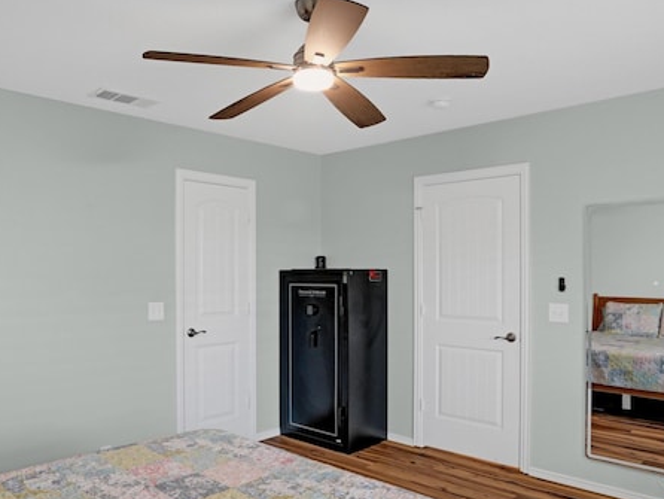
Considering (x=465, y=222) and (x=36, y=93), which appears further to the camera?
(x=465, y=222)

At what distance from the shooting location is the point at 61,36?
2424 mm

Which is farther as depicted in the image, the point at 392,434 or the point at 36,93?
the point at 392,434

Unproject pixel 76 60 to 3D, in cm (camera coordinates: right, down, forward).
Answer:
(-127, -94, 269)

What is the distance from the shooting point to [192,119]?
3.79 meters

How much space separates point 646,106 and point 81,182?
339cm

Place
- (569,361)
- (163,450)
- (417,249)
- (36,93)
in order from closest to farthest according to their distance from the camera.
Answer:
(163,450) < (36,93) < (569,361) < (417,249)

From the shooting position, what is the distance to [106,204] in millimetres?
3467

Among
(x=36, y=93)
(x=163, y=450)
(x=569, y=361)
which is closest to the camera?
(x=163, y=450)

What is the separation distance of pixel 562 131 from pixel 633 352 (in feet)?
4.66

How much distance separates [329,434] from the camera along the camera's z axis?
14.0 ft

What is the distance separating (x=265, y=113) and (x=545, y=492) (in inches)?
117

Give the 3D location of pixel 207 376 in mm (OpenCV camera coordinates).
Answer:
(-930, 946, 4029)

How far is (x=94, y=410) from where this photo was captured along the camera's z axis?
10.9 ft

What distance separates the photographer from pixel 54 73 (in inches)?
112

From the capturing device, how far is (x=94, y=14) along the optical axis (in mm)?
2243

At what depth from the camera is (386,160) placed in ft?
15.0

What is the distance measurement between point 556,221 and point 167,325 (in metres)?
2.67

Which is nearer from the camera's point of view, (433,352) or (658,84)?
(658,84)

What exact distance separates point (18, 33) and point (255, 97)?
1.11m

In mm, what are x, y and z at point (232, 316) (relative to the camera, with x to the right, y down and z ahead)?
(-773, 522, 4234)

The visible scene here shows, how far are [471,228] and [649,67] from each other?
4.78 ft

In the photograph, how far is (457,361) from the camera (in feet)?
13.7
